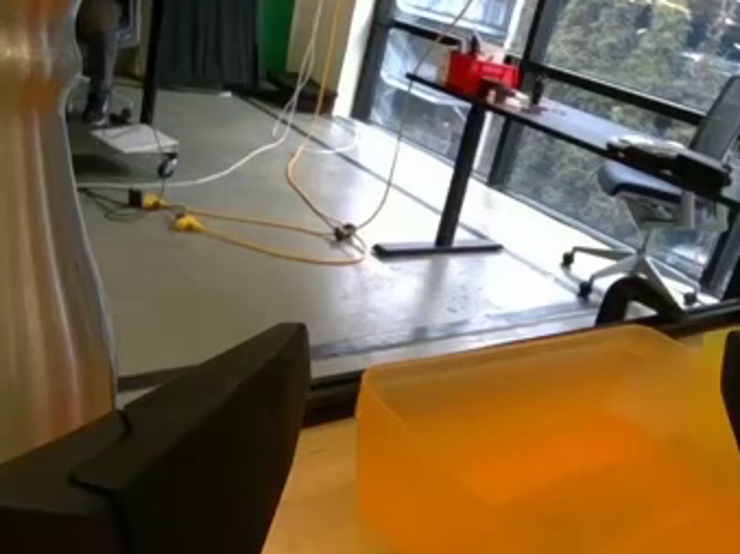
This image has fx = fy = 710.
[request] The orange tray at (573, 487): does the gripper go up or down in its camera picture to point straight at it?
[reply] Down.
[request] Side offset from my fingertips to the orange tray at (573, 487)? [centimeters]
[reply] Right 6.3 cm.
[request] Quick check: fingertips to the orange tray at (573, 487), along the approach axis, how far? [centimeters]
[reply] 24.3 cm.
